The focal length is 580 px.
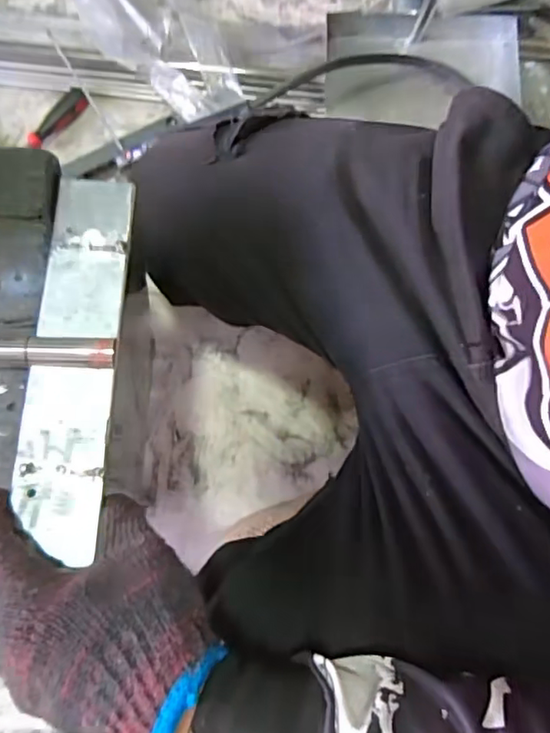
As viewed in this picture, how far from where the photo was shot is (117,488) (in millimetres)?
723

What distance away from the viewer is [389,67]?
0.804 m

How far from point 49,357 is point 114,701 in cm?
18.5

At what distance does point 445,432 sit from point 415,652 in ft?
0.441

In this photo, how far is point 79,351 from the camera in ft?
1.127

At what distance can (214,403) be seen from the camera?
0.755 meters

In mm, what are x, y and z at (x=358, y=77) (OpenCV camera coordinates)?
(119, -420, 816)

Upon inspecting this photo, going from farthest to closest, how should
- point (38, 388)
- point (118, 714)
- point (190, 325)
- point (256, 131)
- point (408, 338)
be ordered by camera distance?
point (190, 325), point (256, 131), point (408, 338), point (38, 388), point (118, 714)

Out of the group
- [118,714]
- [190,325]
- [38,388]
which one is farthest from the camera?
[190,325]

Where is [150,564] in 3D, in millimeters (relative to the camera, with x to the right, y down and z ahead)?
(-61, 94, 284)

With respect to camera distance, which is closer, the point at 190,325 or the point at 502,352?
the point at 502,352

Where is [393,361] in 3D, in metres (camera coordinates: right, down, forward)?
(0.082, -0.005, 0.415)

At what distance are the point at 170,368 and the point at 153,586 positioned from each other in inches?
19.71

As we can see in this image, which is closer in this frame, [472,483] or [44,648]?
[44,648]

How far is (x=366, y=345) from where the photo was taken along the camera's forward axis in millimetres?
416

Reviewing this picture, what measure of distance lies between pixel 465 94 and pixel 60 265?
0.322m

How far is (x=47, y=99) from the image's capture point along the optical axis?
78.1cm

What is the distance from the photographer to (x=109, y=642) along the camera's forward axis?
257 millimetres

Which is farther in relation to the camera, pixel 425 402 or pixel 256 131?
pixel 256 131

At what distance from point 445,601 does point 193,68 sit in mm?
747

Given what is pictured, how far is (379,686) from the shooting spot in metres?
0.281

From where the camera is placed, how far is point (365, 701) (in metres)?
0.272

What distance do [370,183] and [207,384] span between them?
394 millimetres
